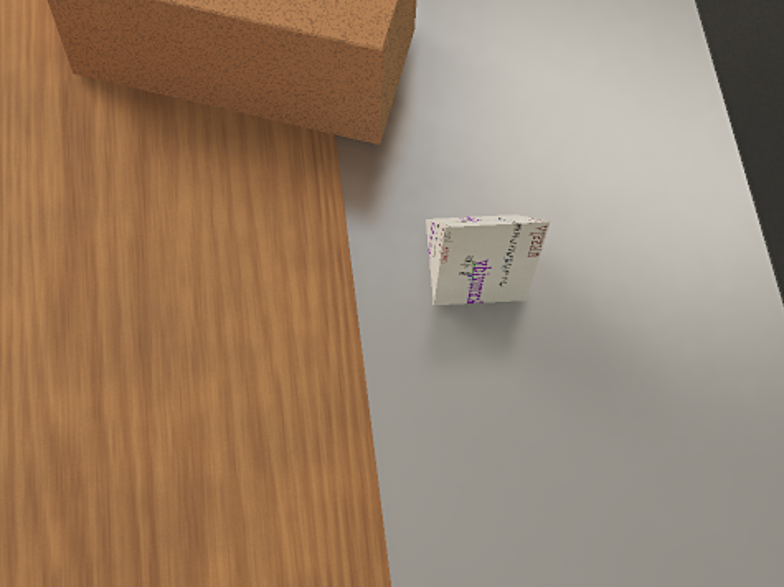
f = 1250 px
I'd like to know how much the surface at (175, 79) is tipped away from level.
Approx. 90 deg.
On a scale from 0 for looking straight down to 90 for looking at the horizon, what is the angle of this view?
Approx. 25 deg.
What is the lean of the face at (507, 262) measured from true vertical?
Approx. 0 deg.
